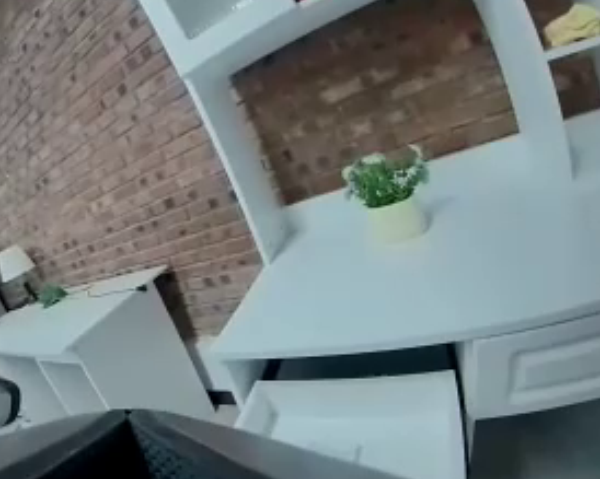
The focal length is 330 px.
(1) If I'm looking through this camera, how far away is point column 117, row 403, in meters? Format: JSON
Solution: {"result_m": 0.898}
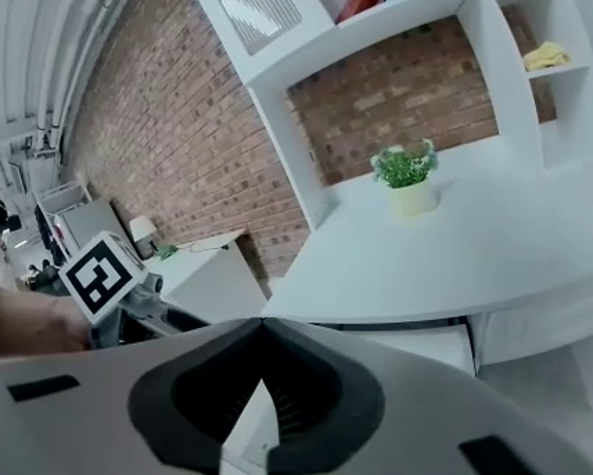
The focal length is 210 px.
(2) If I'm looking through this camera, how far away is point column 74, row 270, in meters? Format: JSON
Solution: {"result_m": 0.130}
